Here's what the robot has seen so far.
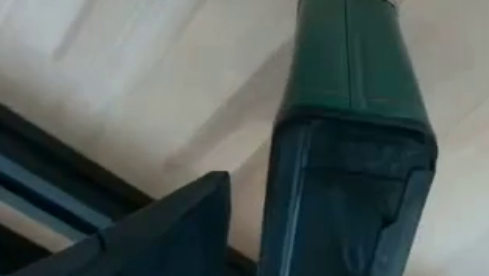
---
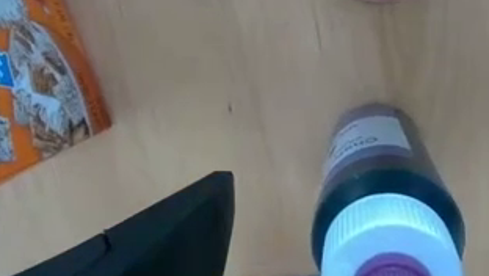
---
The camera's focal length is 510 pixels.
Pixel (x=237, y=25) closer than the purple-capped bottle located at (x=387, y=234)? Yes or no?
No.

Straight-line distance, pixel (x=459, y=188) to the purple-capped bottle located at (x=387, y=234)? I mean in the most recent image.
10.4cm.

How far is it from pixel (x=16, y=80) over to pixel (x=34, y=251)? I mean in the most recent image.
9.4cm.

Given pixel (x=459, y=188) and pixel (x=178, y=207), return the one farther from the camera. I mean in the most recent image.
Pixel (x=459, y=188).

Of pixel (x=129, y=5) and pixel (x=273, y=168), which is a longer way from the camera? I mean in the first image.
Pixel (x=129, y=5).

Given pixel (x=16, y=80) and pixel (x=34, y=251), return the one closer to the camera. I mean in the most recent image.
Pixel (x=16, y=80).

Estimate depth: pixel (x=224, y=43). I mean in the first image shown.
17.2cm.

